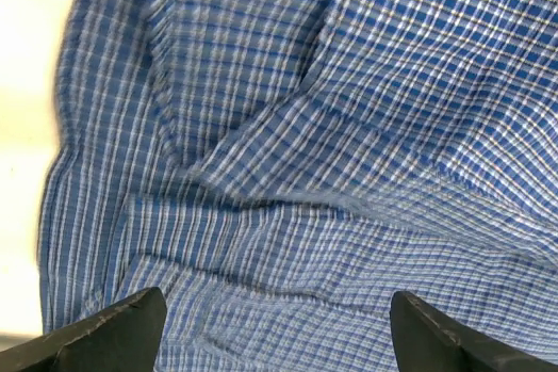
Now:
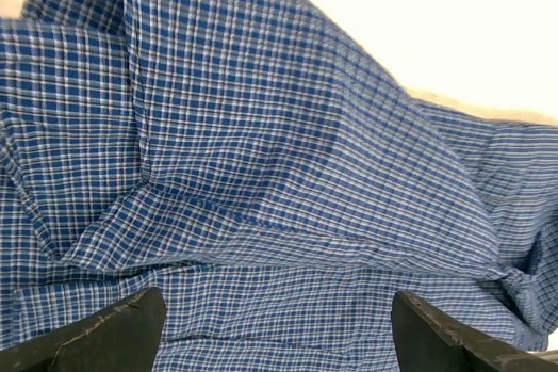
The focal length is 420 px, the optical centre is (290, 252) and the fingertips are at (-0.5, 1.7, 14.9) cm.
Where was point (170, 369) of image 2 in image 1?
[266, 326]
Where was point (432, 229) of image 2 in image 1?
out of view
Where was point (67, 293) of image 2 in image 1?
[182, 215]
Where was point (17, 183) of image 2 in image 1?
[155, 61]
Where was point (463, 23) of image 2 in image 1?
out of view
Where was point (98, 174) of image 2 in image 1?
[250, 71]
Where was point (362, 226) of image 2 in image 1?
[551, 206]
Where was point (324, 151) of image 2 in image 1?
out of view
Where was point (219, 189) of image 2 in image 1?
[397, 119]
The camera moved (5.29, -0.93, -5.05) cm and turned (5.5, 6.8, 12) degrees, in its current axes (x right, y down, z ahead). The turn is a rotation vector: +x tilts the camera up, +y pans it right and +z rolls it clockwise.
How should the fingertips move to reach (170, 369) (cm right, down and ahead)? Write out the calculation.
In image 1: (266, 326)
Lens distortion: small
Corrected for the turn = (266, 326) rotated by (-5.5, -6.8, -12) degrees = (236, 378)
Disparity in x = 236 - 170 = 66 px
Pixels from centre = 236 - 290 = -54 px
Depth = (focal length * move right - pixels from centre * move ahead) / disparity = (420 * 5.29 - (-54) * (-5.05)) / 66 = (2221.8 - 272.7) / 66 = 1949.1 / 66 = 29.5 cm
Right of the camera = (x - centre x) * depth / focal length = (170 - 290) * 29.5 / 420 = -8.4 cm
Down from the camera = (y - centre y) * depth / focal length = (369 - 252) * 29.5 / 420 = 8.2 cm
From the fingertips = (right, down, depth) - fingertips = (-8.4, 8.2, 29.5) - (-0.5, 1.7, 14.9) = (-7.9, 6.5, 14.6) cm
Between the fingers? no
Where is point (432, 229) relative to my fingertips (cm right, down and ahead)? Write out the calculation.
In image 1: out of view, so can't triangulate
Estimated depth ≈ 30.7 cm
Right of the camera = (x - centre x) * depth / focal length = (432 - 290) * 30.7 / 420 = 10.4 cm
Down from the camera = (y - centre y) * depth / focal length = (229 - 252) * 30.7 / 420 = -1.7 cm
From the fingertips = (right, down, depth) - fingertips = (10.4, -1.7, 30.7) - (-0.5, 1.7, 14.9) = (10.9, -3.4, 15.8) cm
Between the fingers? no
